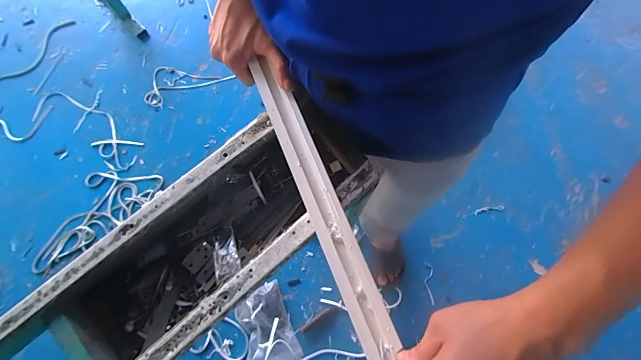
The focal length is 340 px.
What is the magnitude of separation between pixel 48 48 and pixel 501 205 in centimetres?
193.3

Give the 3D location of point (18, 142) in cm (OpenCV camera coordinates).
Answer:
(-118.3, -14.6, 134.9)

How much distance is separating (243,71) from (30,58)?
155.1 cm

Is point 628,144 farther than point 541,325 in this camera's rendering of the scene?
Yes

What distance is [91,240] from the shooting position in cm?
126.2

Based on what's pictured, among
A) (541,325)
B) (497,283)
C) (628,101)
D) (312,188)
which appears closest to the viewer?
(541,325)

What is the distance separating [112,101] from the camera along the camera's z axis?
4.589 feet

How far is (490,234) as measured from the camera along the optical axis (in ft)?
4.098

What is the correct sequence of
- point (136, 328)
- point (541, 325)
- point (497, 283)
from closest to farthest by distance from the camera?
point (541, 325) → point (136, 328) → point (497, 283)

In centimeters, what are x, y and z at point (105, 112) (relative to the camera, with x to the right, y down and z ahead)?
(-86.2, -26.9, 138.0)

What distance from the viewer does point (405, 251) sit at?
122.5 cm

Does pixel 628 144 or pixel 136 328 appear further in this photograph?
pixel 628 144

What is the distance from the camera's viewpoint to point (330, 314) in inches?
46.73

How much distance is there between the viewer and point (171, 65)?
143.6 centimetres

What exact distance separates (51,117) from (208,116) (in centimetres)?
63.0

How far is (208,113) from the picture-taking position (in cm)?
138.9

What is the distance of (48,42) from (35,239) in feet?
2.739

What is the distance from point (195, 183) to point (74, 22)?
1556 millimetres

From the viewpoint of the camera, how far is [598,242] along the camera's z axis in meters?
0.244

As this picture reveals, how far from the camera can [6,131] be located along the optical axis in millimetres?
1363

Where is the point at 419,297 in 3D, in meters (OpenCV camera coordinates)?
(0.345, 0.412, 1.205)

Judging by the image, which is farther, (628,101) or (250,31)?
(628,101)

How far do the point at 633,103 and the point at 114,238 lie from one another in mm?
1794
